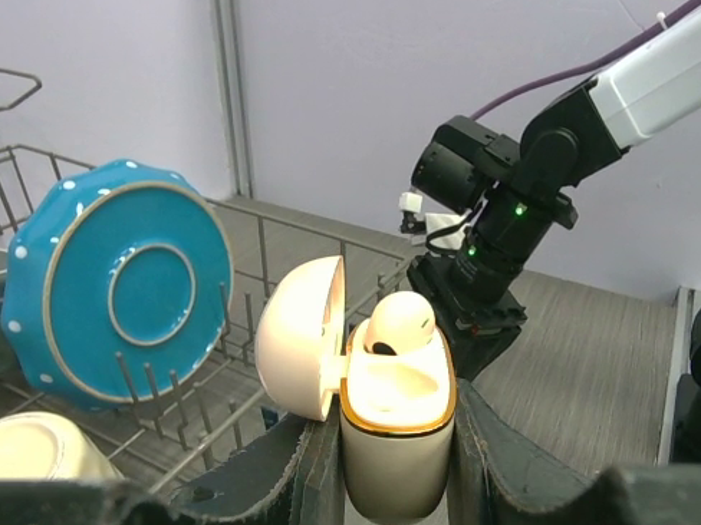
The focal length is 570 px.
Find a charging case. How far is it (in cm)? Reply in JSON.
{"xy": [397, 409], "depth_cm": 10.4}
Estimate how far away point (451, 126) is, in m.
0.44
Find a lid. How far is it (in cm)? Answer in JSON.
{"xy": [300, 324], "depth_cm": 9.8}
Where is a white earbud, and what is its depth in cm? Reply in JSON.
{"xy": [402, 323], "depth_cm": 12.4}
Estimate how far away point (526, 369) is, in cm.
60.0
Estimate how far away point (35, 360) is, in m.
0.37
